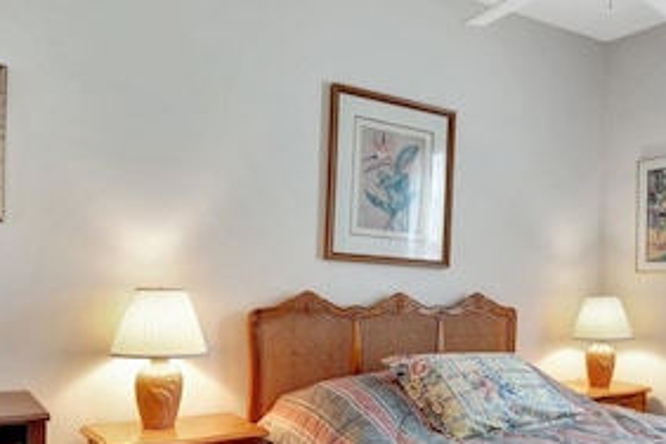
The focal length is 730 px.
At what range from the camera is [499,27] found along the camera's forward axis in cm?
418

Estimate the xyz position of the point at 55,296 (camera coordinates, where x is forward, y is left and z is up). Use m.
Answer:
(2.96, 1.05, -0.30)

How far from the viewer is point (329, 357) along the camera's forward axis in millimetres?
3421

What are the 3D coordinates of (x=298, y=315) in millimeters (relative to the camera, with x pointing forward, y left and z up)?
(3382, 147, -438)

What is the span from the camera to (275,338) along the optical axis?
3301mm

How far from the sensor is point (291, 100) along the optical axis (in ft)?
11.5

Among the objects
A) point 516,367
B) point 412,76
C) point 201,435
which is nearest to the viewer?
point 201,435

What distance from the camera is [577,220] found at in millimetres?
4415

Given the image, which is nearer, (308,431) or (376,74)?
(308,431)

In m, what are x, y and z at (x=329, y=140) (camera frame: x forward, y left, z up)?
(3.58, 0.00, 0.37)

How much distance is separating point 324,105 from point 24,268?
58.7 inches

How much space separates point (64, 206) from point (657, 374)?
325cm

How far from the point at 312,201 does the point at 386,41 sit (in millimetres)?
923

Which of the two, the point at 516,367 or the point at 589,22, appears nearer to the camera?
the point at 516,367

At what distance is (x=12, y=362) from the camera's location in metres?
2.87

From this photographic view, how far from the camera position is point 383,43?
3792 millimetres

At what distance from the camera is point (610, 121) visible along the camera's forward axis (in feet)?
14.9

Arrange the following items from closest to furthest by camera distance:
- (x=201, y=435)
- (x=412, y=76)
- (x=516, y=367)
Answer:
1. (x=201, y=435)
2. (x=516, y=367)
3. (x=412, y=76)

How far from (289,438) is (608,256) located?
256cm

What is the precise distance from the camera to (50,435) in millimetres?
2929

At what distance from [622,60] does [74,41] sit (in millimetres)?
3137

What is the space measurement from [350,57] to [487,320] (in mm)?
1534
